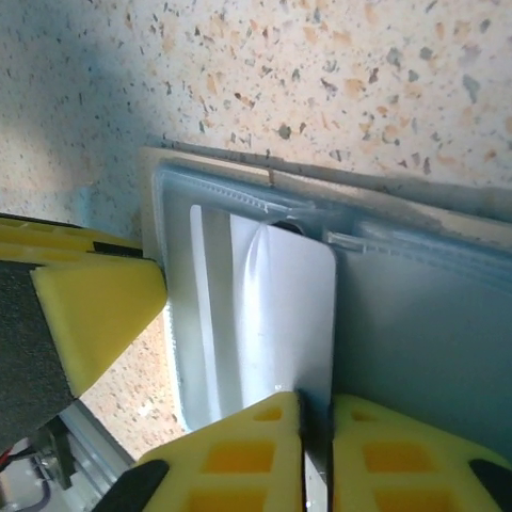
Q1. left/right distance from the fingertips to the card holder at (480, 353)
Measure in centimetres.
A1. right 2.8 centimetres

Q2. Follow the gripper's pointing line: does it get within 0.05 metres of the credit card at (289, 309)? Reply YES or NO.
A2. YES

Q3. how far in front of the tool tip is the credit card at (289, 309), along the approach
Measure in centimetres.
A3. 1.0 centimetres

